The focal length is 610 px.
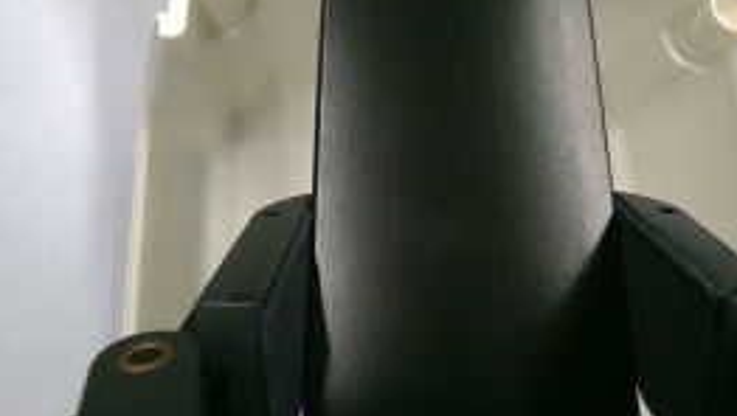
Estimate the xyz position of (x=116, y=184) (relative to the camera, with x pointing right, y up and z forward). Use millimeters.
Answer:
(-95, 9, 238)

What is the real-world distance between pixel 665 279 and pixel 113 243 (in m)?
0.206

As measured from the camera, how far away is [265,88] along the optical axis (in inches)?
9.80

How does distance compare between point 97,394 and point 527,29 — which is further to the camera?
point 527,29

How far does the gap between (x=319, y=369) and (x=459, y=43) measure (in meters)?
0.056

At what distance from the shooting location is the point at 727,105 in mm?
208

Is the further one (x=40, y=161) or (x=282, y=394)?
(x=40, y=161)

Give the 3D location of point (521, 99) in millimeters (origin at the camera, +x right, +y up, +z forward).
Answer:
(25, 17, 97)

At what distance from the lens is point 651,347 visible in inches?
3.16

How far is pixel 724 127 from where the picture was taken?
210 millimetres

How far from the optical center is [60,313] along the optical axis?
0.226m

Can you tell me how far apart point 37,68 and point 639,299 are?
239mm

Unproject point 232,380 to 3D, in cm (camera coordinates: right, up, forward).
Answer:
(-1.5, -2.0, 7.1)

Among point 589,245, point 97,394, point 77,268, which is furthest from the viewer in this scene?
point 77,268

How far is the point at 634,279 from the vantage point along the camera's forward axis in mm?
85

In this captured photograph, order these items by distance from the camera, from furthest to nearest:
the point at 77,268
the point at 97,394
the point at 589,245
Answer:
the point at 77,268 → the point at 589,245 → the point at 97,394

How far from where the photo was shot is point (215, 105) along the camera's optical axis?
9.05 inches

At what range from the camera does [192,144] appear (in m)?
0.233

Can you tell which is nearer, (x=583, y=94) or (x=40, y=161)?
(x=583, y=94)

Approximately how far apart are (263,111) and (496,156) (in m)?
0.171

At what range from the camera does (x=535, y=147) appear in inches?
3.72

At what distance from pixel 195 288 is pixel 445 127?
162 mm

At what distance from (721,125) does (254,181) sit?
6.94 inches
